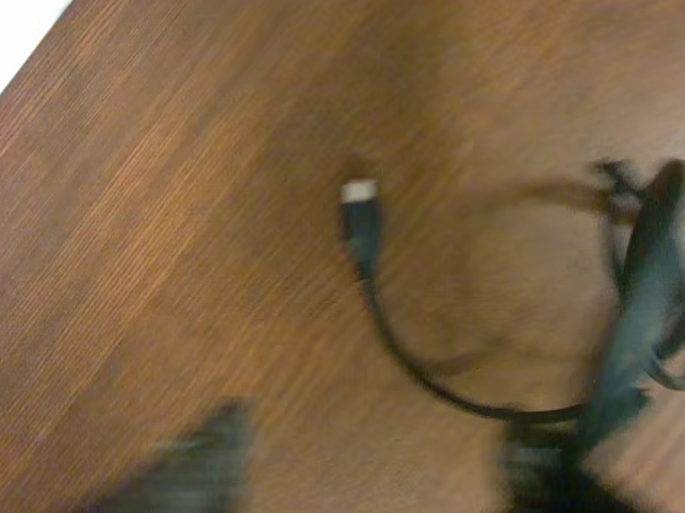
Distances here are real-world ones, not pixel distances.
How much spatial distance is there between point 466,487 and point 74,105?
30.7 centimetres

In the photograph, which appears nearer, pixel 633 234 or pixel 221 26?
pixel 633 234

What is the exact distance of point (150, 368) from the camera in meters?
0.269

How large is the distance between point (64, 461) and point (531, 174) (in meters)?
0.302

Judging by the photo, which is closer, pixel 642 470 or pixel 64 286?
pixel 642 470

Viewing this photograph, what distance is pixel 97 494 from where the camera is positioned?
0.267 metres

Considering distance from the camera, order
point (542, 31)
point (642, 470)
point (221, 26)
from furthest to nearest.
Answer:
point (221, 26) → point (542, 31) → point (642, 470)

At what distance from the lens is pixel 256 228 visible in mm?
266

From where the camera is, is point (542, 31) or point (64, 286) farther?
point (64, 286)

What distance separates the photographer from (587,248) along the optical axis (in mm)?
241

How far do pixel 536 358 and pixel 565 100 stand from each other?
0.463 ft

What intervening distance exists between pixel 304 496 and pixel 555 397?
0.143 m

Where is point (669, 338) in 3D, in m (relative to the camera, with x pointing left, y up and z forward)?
(-0.171, -0.043, 0.231)

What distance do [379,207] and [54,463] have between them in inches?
9.01

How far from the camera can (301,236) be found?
0.861 ft

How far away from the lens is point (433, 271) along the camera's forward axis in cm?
25.1

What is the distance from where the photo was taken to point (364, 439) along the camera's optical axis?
0.249m

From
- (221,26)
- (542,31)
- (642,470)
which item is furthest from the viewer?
(221,26)

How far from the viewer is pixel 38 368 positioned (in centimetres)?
27.7

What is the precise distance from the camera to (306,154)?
266mm

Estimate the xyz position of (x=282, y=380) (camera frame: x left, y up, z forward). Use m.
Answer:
(0.032, -0.067, 0.258)

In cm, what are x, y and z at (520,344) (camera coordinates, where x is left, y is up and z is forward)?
(-9.4, -4.6, 24.2)

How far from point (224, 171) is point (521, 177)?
165 millimetres
